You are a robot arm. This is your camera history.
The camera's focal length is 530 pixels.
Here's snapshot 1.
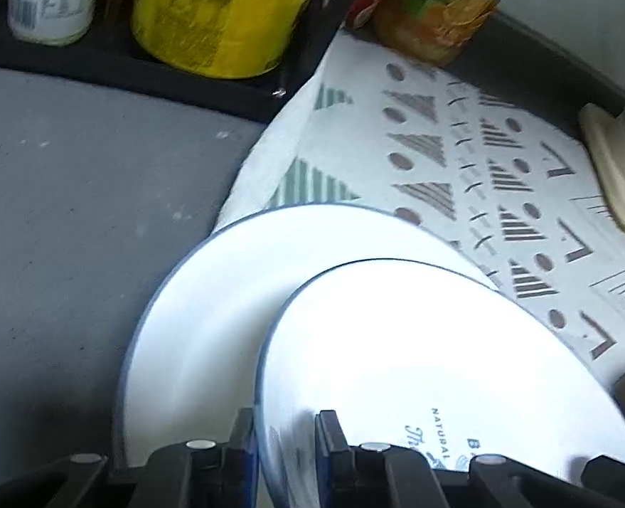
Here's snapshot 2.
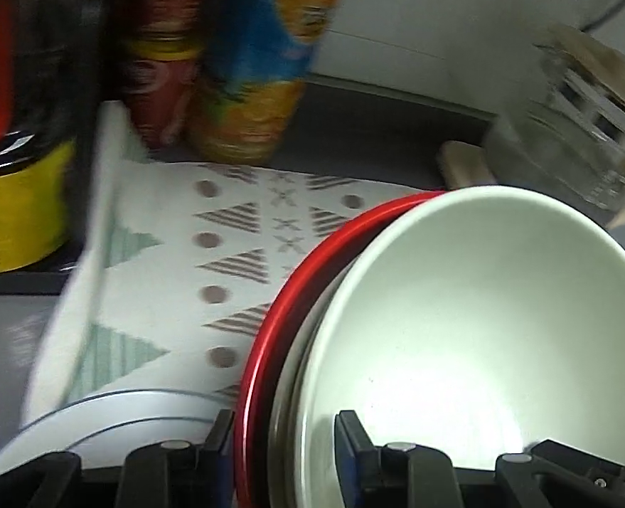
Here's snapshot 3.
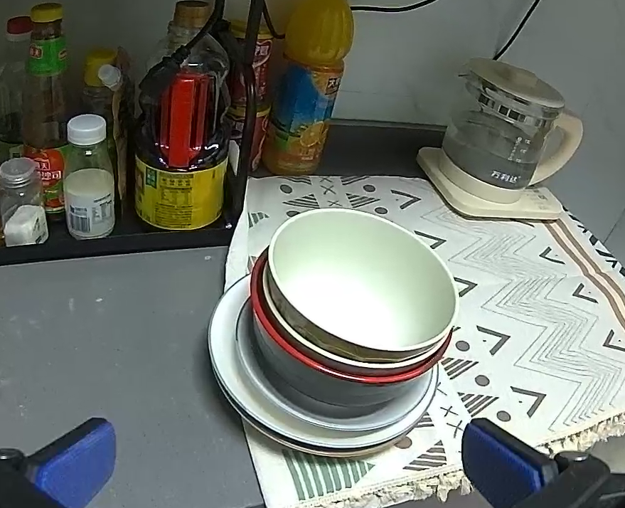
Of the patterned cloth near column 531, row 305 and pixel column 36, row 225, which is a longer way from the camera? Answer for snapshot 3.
the patterned cloth near column 531, row 305
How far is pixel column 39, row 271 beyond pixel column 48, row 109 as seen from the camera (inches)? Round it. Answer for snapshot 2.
By about 2 inches.
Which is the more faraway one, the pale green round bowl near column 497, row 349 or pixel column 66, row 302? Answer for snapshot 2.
Pixel column 66, row 302 sits farther back.
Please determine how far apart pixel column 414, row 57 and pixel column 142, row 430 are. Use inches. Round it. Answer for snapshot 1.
15 inches or so.
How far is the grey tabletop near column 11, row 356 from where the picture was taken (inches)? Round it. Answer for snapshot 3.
I'd estimate 17 inches.
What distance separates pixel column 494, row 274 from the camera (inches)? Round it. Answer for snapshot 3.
Pixel column 494, row 274 sits about 26 inches away.
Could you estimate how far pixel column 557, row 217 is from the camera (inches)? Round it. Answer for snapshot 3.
Roughly 32 inches from the viewpoint.
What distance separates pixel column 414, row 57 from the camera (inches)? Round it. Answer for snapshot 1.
Roughly 17 inches.
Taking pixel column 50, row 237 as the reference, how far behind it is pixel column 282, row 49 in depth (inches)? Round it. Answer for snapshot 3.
4 inches behind.
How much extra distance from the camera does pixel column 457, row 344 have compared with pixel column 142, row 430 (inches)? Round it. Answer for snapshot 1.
Pixel column 457, row 344 is 2 inches farther back.
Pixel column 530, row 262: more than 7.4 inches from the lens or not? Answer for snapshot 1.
Yep
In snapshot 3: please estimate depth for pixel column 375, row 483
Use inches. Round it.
About 16 inches.
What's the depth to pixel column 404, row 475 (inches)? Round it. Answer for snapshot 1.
4 inches or so.
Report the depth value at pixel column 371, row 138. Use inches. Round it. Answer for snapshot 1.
It's 14 inches away.
